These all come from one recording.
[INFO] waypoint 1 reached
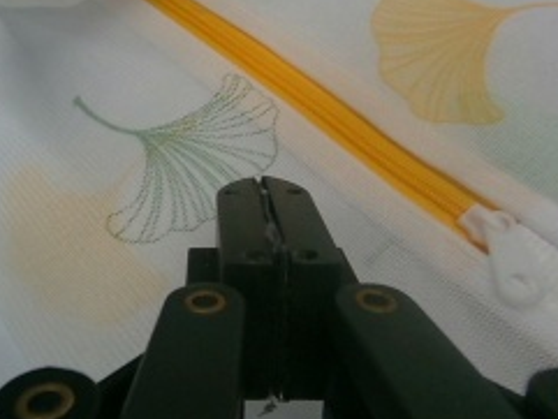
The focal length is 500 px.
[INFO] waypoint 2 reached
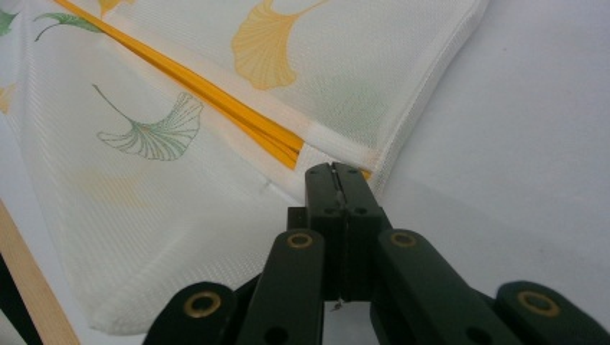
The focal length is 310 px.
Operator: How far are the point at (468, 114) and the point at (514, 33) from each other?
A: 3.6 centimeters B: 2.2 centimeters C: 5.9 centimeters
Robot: A
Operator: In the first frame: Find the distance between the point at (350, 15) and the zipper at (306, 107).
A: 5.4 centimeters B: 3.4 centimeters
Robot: B
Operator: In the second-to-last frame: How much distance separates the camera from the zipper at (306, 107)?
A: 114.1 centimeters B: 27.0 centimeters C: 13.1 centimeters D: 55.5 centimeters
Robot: C
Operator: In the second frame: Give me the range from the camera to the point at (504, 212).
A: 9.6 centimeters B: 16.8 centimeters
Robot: A
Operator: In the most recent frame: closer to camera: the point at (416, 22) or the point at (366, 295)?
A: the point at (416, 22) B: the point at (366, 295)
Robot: B
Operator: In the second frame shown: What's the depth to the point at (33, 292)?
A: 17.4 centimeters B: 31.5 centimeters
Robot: A
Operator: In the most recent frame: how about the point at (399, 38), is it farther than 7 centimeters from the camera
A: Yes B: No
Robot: A
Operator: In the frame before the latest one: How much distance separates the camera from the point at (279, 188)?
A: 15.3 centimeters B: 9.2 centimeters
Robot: B
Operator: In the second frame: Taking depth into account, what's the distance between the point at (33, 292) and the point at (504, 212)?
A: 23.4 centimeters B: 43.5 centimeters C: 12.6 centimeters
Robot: A
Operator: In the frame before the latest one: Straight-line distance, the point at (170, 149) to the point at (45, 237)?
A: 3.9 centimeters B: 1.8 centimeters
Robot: A
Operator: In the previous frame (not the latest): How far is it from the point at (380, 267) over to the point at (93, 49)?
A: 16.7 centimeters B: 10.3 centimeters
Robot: B
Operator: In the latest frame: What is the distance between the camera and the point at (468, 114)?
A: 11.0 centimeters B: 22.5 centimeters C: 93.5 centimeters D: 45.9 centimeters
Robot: A
